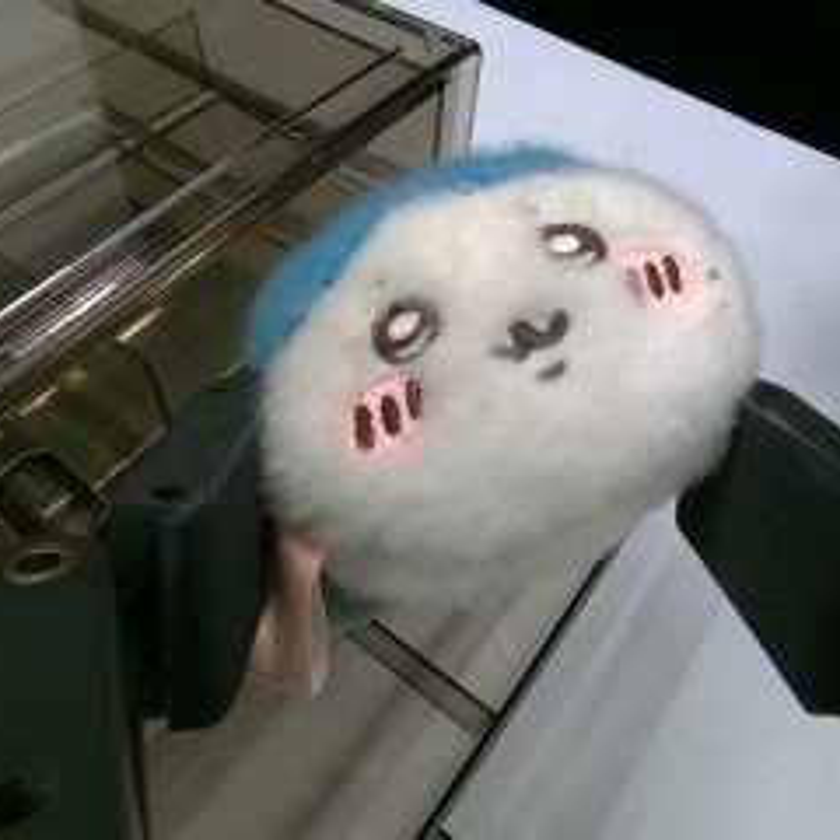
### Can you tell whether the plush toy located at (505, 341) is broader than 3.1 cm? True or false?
true

